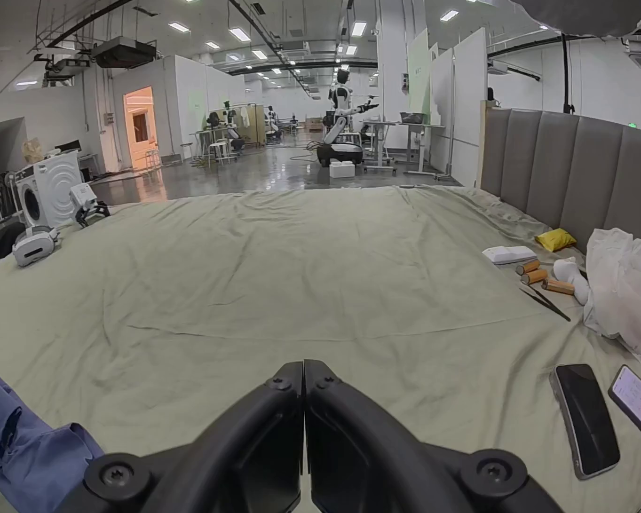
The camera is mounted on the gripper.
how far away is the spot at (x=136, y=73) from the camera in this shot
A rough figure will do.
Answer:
484 centimetres.
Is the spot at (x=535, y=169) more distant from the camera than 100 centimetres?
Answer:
No.
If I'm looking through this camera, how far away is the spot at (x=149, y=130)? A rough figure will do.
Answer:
568 centimetres.
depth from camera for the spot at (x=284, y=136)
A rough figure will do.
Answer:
615 centimetres.
